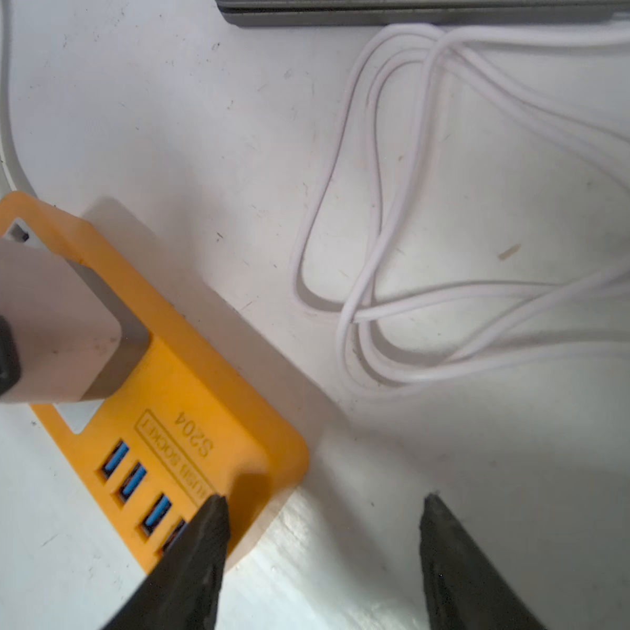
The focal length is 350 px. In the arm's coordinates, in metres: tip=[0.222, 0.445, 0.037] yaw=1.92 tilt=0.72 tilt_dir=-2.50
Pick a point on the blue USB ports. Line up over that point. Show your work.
Blue USB ports: at (131, 479)
Going straight down, the gripper lands at: (340, 490)
Error right in the picture ≈ -0.060 m
Error up in the picture ≈ 0.006 m
Picture right, in the arm's axes = (cos(yaw), sin(yaw)) = (cos(1.92), sin(1.92)) = (-0.342, 0.940)
Picture up, in the arm's axes = (-sin(yaw), cos(yaw)) = (-0.940, -0.342)
Move = error right × picture right + error up × picture up = -0.060 × (-0.342, 0.940) + 0.006 × (-0.940, -0.342) = (0.015, -0.058) m
Goal = tip + move = (0.222, 0.445) + (0.015, -0.058) = (0.237, 0.387) m
Length of the move = √(0.015² + (-0.058)²) = 0.060 m
Already lined up (within 0.02 m)? 0.060 ≥ 0.02, so no
